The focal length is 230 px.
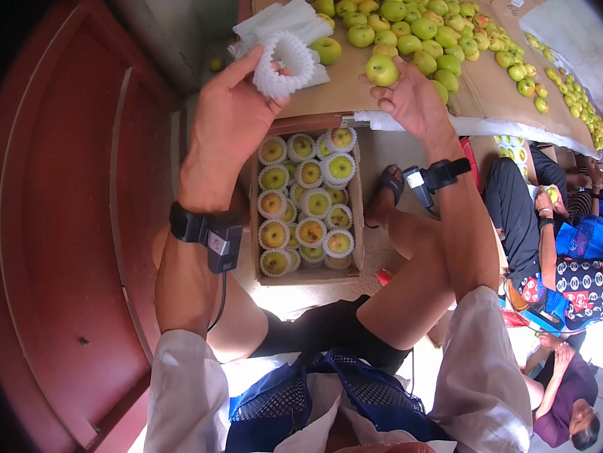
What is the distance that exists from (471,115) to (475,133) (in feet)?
0.155

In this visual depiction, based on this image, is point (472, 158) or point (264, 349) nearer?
point (264, 349)

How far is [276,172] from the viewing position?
592 millimetres

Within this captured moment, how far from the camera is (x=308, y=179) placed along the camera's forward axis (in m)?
0.611

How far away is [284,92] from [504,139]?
925mm

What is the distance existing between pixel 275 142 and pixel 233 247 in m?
0.425

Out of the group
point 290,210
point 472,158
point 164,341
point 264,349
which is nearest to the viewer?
point 164,341

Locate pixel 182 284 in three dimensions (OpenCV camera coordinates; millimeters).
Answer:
(-142, 67, 241)

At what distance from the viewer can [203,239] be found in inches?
9.08

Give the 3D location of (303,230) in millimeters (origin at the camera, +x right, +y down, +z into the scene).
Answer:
(6, 9, 598)

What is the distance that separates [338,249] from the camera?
587 mm

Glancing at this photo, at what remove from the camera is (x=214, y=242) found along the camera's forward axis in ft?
0.708

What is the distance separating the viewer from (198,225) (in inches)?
8.94

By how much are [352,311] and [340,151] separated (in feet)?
1.313

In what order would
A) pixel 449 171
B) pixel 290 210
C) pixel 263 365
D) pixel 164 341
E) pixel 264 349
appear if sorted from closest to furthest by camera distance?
pixel 164 341, pixel 449 171, pixel 263 365, pixel 264 349, pixel 290 210

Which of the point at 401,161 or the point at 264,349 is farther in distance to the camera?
the point at 401,161

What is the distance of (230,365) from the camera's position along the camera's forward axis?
14.53 inches

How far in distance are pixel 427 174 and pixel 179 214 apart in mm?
340

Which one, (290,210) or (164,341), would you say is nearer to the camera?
(164,341)

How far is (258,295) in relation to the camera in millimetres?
783

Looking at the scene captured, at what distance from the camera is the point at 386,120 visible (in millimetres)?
389

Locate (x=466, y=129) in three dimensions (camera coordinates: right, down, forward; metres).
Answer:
(0.371, -0.229, 0.397)

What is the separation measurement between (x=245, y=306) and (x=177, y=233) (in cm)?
23.6
